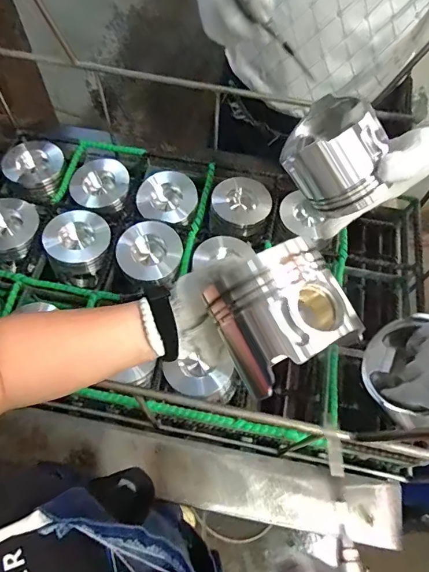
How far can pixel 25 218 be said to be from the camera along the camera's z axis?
72.0cm

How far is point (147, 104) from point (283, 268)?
1.286 metres

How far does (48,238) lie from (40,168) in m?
0.167

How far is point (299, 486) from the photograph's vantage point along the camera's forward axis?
585 mm

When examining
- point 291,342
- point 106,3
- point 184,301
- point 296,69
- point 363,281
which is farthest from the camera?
point 106,3

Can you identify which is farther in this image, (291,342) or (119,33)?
(119,33)

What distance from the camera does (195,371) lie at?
2.055 feet

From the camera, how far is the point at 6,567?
0.687ft

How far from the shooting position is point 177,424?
2.136ft

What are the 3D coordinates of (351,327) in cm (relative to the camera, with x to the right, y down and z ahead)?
(10.5, 3.2, 30.9)

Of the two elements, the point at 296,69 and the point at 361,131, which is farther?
the point at 296,69

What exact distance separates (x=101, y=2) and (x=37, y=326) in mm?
1094

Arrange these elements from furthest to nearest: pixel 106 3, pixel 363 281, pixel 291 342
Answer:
pixel 106 3, pixel 363 281, pixel 291 342

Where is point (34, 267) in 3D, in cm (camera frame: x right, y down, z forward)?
(-32.2, -3.3, 72.2)

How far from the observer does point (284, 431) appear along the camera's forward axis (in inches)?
22.16

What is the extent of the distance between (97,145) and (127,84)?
654mm

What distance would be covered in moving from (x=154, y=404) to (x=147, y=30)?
3.598 ft

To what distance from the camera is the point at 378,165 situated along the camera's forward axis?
433 mm

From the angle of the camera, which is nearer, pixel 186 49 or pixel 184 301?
pixel 184 301

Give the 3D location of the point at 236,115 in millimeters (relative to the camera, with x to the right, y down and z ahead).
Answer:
(42, -333, 785)

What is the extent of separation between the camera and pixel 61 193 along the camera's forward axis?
2.410ft

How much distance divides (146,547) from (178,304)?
0.677 feet

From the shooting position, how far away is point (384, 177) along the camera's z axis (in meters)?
0.436
